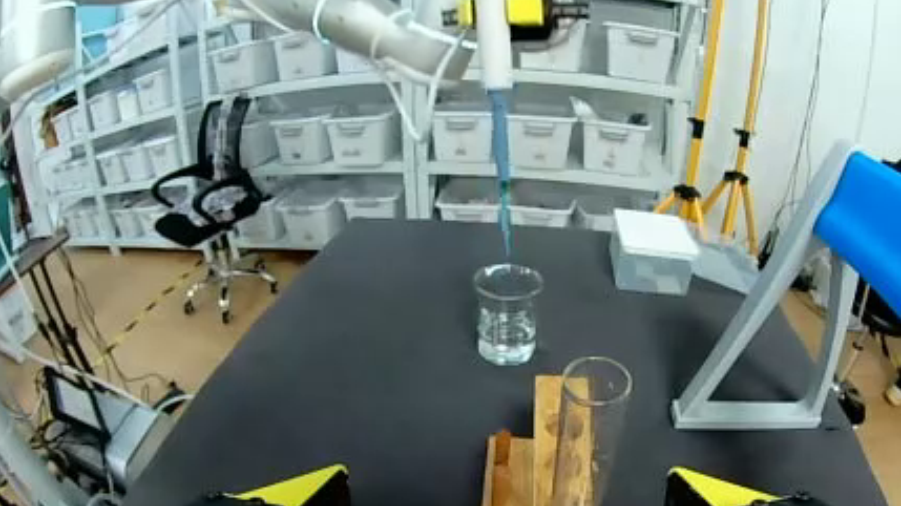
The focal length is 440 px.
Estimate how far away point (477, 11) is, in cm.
25.9
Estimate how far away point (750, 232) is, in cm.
190.9
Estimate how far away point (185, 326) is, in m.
1.687
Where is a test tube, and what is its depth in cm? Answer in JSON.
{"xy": [597, 385], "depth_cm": 13.3}
